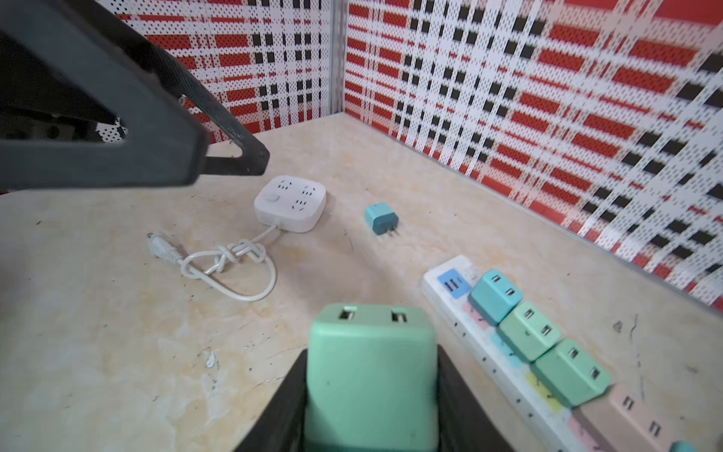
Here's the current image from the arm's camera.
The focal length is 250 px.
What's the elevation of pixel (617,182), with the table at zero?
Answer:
It's 9 centimetres up.
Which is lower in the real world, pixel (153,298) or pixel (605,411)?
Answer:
It's pixel (153,298).
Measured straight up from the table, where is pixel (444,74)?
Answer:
It's 16 centimetres up.
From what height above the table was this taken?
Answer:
The camera is at 28 centimetres.
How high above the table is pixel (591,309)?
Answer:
Its height is 0 centimetres.
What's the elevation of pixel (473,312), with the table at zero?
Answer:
Its height is 3 centimetres.
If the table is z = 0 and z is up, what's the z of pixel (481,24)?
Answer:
It's 26 centimetres up.
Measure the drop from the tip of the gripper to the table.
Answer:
I'd estimate 18 centimetres.
